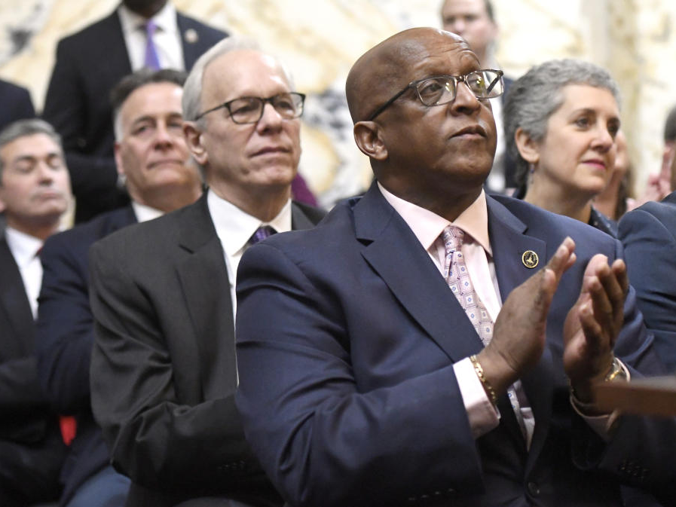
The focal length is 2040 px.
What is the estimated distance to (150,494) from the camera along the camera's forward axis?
4.86 m

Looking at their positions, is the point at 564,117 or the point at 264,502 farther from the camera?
the point at 564,117

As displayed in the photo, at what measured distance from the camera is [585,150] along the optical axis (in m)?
6.17

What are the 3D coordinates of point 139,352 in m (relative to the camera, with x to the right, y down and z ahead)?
(-0.48, 0.24, 4.93)

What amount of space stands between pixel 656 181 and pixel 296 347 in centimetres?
323

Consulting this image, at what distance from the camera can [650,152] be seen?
34.3ft

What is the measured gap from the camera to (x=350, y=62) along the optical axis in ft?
34.2

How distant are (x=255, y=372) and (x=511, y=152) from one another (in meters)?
2.94

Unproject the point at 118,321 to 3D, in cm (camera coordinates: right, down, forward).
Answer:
(-55, 17, 508)

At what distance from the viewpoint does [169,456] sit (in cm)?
460

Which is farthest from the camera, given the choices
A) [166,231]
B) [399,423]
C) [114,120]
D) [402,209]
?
[114,120]

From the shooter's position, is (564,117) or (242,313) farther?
(564,117)

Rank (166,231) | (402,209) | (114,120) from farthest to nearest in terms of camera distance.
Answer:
(114,120)
(166,231)
(402,209)

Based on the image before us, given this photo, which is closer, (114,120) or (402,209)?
(402,209)

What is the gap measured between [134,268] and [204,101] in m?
0.91

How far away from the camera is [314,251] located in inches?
157

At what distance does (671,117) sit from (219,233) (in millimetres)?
2873

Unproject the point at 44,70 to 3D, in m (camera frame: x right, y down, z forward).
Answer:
(-1.45, -0.90, 10.06)

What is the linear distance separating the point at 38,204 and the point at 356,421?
4871 mm

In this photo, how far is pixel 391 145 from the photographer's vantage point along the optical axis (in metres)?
4.15

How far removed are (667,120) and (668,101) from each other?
247 cm

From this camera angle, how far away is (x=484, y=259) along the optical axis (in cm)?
409

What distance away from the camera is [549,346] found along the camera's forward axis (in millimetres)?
3892
